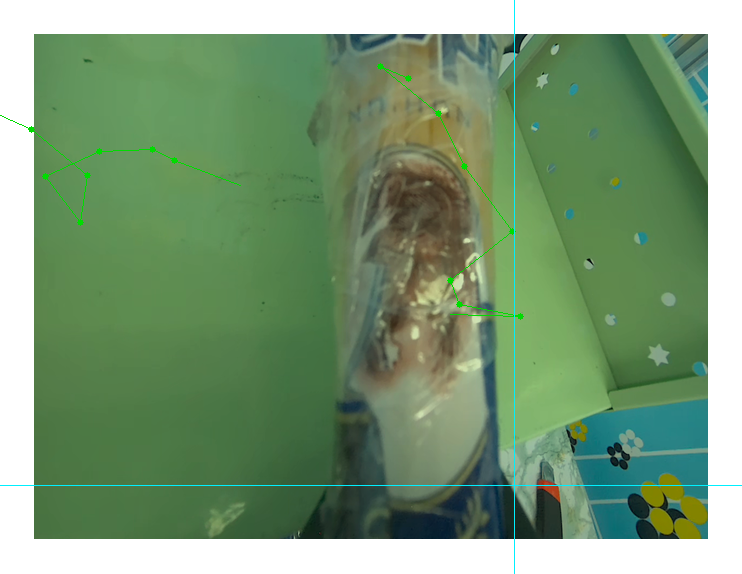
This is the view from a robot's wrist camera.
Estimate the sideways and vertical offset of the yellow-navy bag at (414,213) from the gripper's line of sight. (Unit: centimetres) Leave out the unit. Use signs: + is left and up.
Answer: -0.1, +6.6
